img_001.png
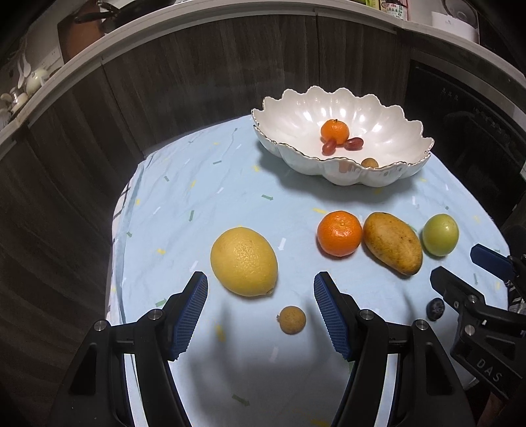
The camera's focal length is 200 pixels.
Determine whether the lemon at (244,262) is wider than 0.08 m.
no
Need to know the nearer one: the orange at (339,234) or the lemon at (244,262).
the lemon
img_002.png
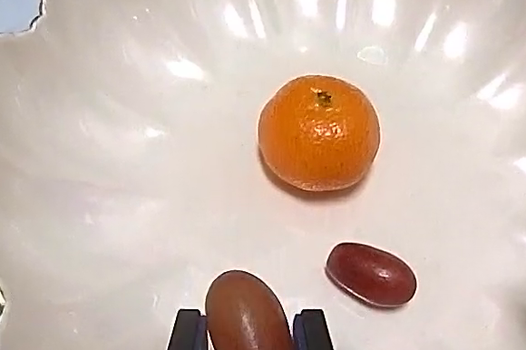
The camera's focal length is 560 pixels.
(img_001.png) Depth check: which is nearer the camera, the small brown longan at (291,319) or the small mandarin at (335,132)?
the small brown longan
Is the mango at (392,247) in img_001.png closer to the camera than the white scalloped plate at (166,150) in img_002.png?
yes
